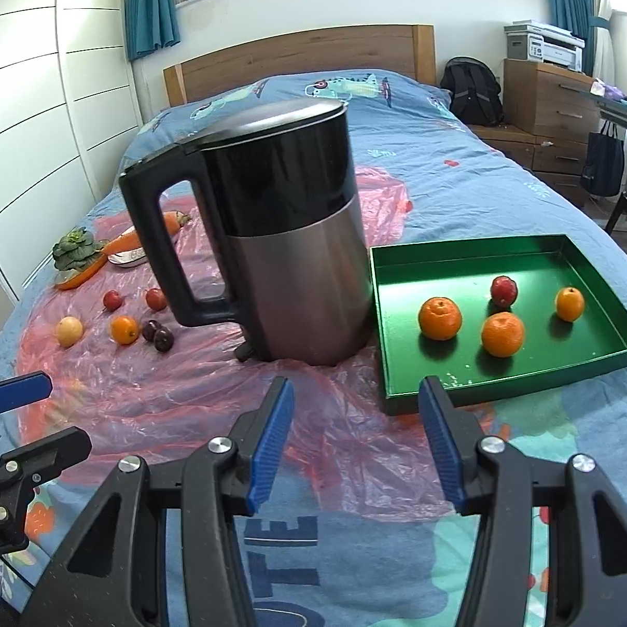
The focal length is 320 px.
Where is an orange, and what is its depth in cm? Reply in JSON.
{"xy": [441, 319], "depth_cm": 30.1}
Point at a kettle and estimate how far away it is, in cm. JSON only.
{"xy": [271, 171], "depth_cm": 19.2}
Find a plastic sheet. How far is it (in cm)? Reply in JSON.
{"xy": [141, 401], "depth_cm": 28.3}
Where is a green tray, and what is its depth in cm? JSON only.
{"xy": [605, 340], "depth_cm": 28.6}
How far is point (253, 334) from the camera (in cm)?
30.4
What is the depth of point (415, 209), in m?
0.533
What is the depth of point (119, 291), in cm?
43.9
